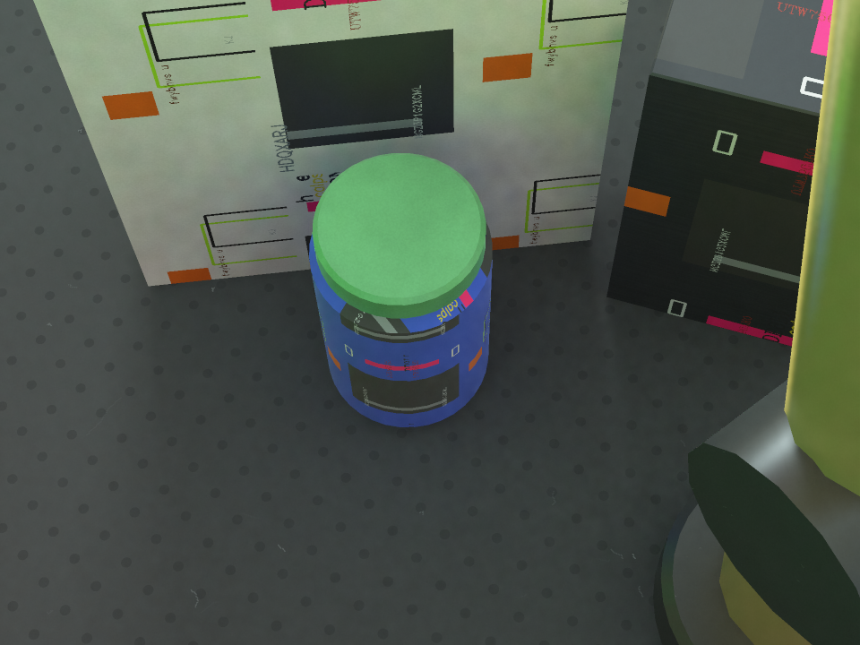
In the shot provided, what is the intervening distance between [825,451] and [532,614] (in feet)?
0.736

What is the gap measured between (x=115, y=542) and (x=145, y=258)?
123 millimetres

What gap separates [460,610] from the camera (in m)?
0.635

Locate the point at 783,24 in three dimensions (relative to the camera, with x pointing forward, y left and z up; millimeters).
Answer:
(544, -123, 104)

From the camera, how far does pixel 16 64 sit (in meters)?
0.753

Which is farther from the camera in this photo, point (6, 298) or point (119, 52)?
point (6, 298)

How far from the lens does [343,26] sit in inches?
21.34

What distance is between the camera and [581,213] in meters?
0.683

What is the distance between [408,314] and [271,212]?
4.34 inches

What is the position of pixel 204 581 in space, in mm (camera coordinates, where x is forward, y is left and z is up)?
(642, 93, -107)

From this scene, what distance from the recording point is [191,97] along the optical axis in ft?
1.872

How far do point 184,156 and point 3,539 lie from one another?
18.2 cm

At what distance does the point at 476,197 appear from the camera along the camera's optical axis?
579 millimetres

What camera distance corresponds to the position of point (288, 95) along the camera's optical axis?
0.576m

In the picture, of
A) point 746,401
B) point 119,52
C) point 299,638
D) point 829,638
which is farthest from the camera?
point 746,401

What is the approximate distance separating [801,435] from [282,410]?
28.3cm

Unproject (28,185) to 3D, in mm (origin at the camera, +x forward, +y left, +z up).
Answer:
(724, 187, 63)

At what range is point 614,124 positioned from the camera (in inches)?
28.86

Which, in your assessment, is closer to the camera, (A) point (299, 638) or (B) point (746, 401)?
(A) point (299, 638)

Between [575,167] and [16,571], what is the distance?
0.937ft

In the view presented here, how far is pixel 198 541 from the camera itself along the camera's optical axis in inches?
25.56

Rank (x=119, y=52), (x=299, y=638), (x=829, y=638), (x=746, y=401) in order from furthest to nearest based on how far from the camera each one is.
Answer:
(x=746, y=401) → (x=299, y=638) → (x=119, y=52) → (x=829, y=638)

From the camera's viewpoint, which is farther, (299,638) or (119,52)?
(299,638)
